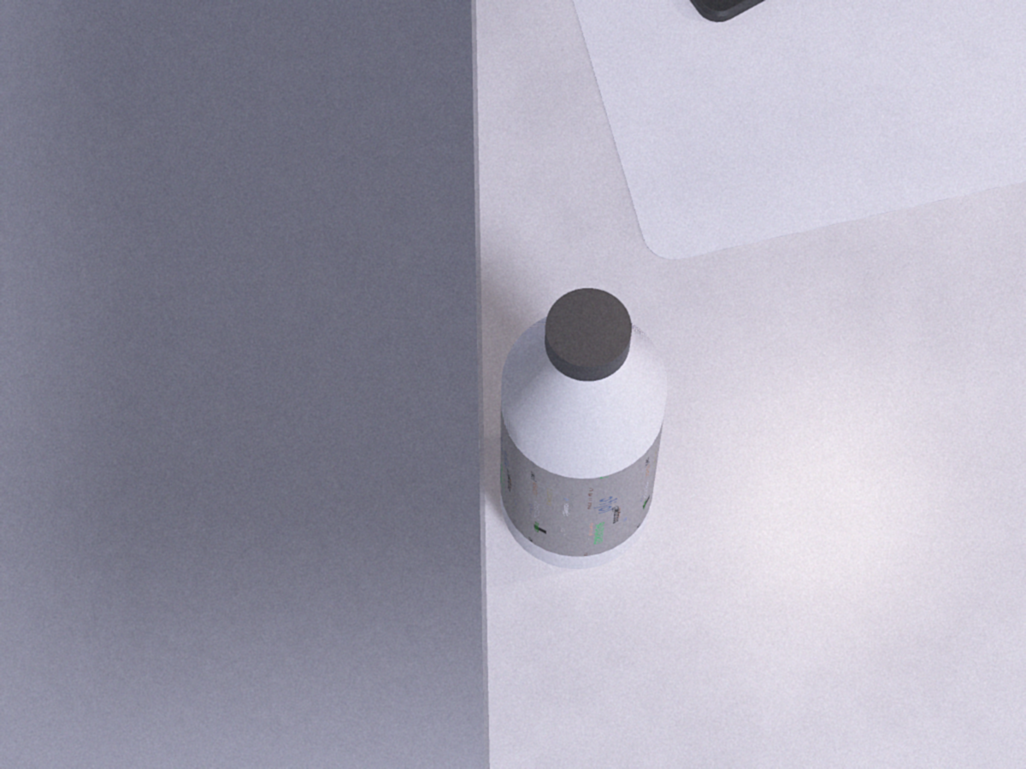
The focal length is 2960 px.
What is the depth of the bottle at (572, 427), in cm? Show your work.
Real size ≈ 5.8 cm
Edges: (501, 427), (661, 429)
Apparent size = √((661 - 501)² + (429 - 427)²) = 160 px
Distance = focal length × real size / apparent size = 2960 × 5.8 / 160 = 107.3 cm
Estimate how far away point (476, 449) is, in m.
2.05
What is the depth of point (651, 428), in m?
1.06
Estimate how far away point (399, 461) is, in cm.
204.9
